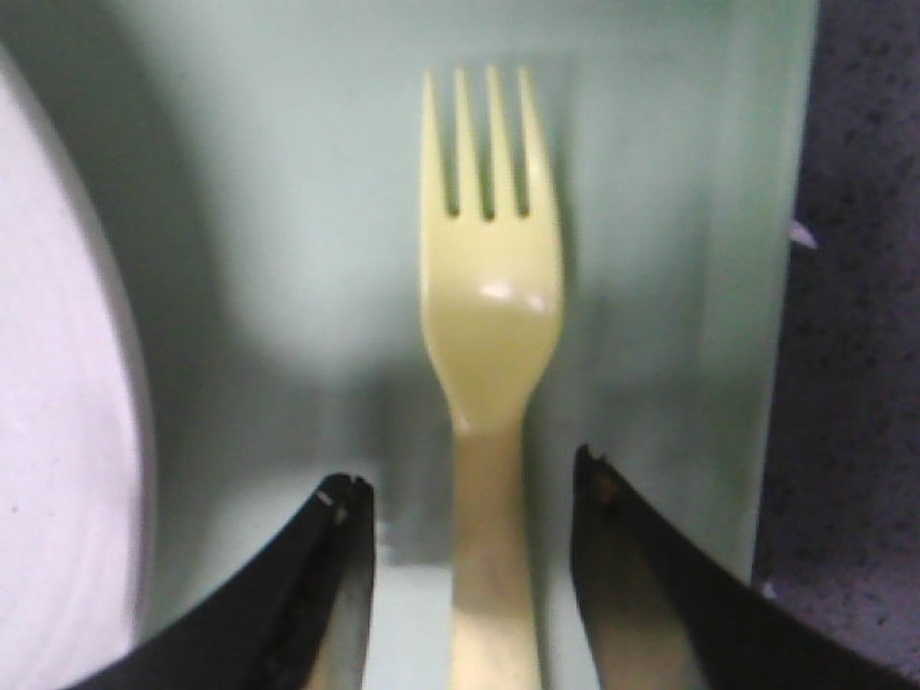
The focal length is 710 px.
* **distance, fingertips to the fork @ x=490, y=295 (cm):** 3.8
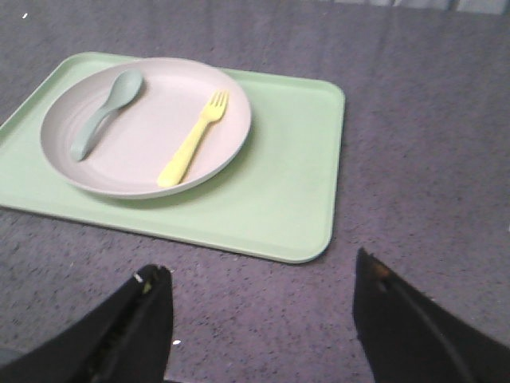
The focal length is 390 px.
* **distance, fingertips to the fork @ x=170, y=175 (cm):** 29.7
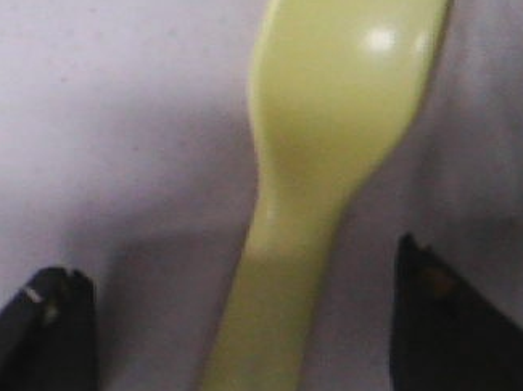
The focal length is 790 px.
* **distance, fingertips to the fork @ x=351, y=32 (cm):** 4.5
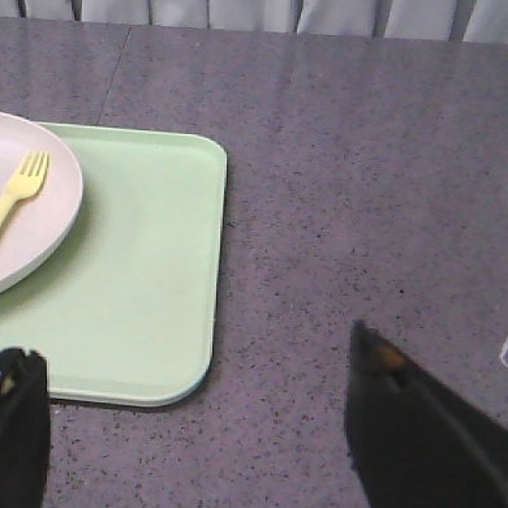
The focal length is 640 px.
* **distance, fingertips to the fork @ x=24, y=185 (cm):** 39.7
